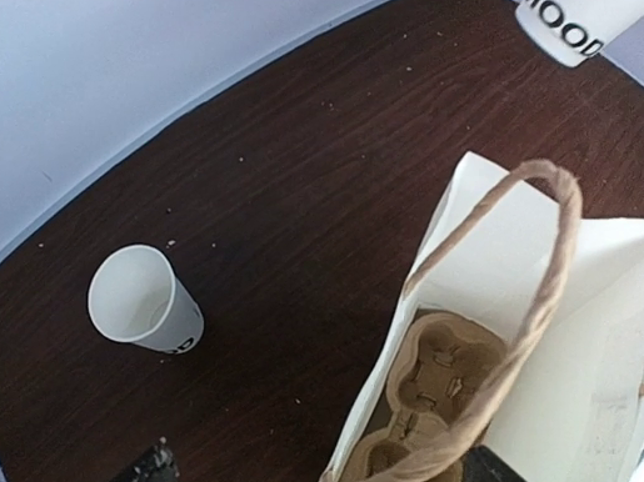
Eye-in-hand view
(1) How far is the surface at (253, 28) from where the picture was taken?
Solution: about 584 mm
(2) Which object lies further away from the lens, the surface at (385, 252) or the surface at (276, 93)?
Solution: the surface at (276, 93)
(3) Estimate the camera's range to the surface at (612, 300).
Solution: about 189 mm
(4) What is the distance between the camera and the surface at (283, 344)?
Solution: about 415 mm
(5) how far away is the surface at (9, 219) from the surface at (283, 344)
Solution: about 450 mm
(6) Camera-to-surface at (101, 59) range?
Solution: about 457 mm
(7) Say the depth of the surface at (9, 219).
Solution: about 501 mm
